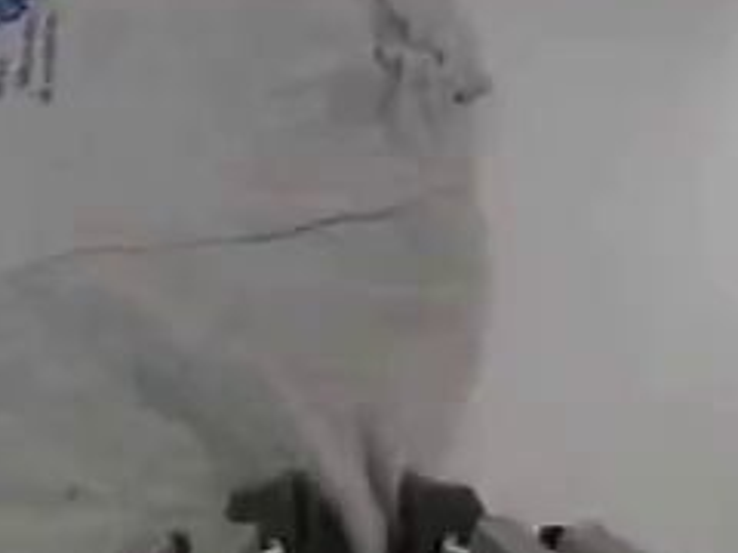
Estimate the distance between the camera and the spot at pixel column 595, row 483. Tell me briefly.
Looks like 245 millimetres.
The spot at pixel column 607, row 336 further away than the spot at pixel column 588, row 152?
no
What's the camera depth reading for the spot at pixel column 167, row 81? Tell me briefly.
378 millimetres or so.
